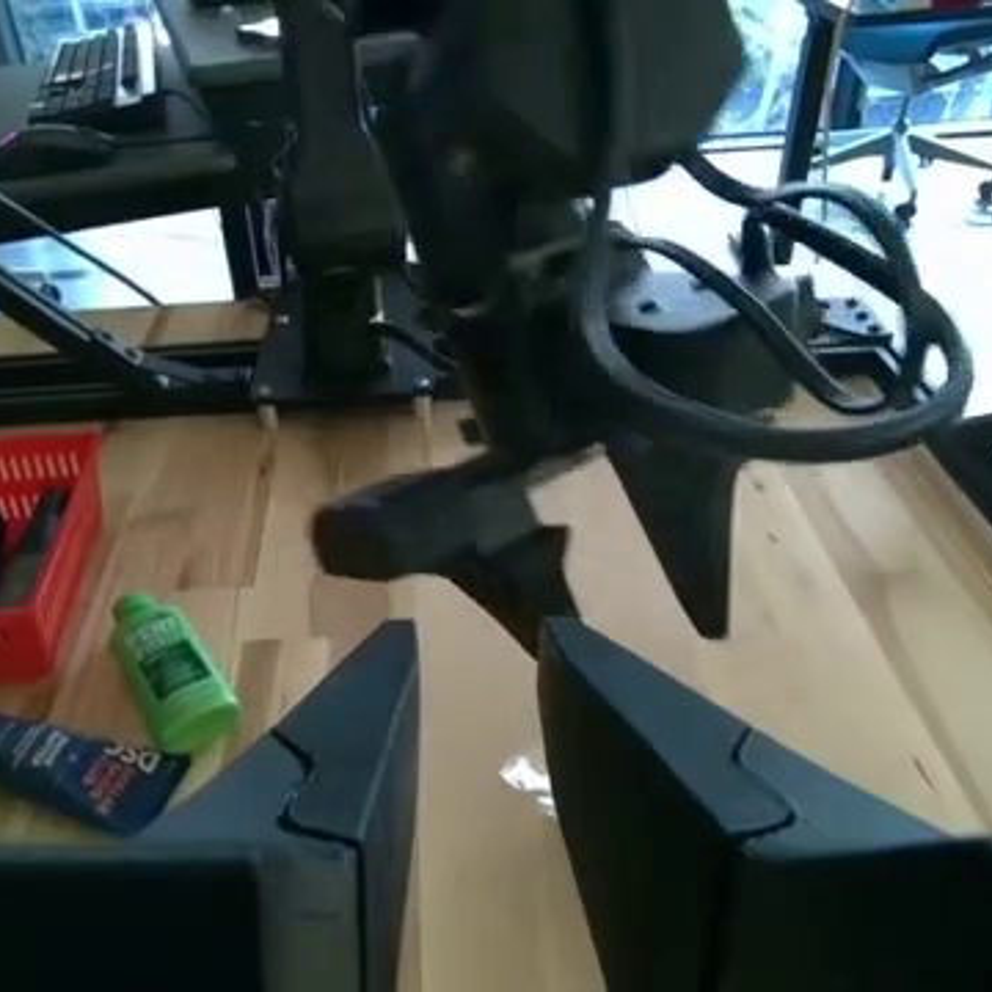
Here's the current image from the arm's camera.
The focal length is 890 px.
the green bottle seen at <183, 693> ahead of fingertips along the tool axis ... 9.6 inches
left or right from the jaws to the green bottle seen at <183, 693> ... left
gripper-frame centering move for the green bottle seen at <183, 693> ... left 4.4 inches, down 6.6 inches
